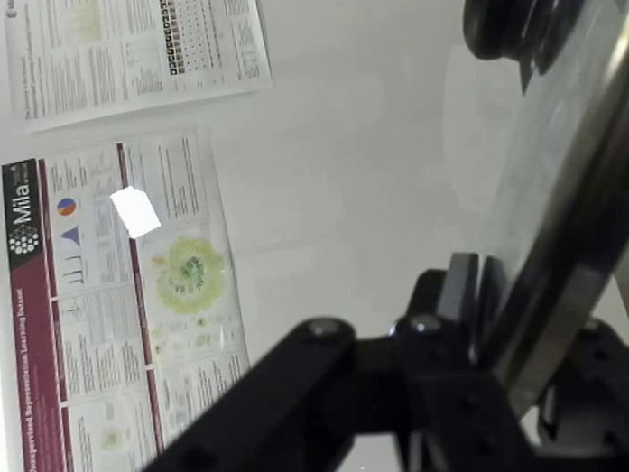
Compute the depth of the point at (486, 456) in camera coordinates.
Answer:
8.6 centimeters
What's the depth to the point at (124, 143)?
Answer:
222.1 centimeters
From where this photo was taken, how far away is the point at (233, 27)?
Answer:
229.1 centimeters
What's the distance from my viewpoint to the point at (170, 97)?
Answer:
224.9 centimeters
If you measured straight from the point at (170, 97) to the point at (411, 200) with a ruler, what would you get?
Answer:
88.7 centimeters
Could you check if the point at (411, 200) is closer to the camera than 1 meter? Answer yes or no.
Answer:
no
